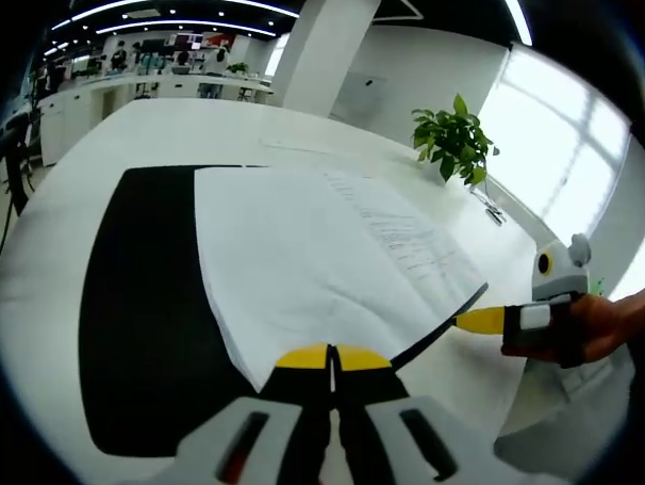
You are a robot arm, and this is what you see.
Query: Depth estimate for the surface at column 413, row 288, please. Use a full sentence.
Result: The camera is separated from the surface at column 413, row 288 by 216 mm.
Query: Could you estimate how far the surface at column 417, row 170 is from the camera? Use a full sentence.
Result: The depth at the surface at column 417, row 170 is 819 mm.
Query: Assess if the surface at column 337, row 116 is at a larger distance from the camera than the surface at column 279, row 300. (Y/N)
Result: Y
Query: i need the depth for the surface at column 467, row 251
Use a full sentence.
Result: The camera is separated from the surface at column 467, row 251 by 374 mm.
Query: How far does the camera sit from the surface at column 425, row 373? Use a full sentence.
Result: From the lens, the surface at column 425, row 373 is about 150 mm away.
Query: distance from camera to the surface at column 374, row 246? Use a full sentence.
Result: From the viewpoint of this photo, the surface at column 374, row 246 is 250 mm away.
